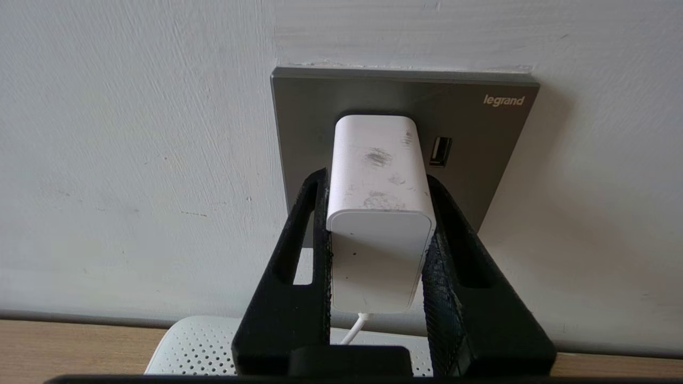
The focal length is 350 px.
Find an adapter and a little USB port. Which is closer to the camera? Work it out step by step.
Adapter: pixel (376, 181), depth: about 9.8 cm
Little USB port: pixel (441, 152), depth: about 12.6 cm
Compare the depths: 9.8 < 12.6
Closer to the camera: adapter
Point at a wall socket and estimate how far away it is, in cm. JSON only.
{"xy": [480, 134], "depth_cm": 12.0}
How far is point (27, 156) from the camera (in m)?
0.151
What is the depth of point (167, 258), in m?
0.197
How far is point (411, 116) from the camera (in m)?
0.117
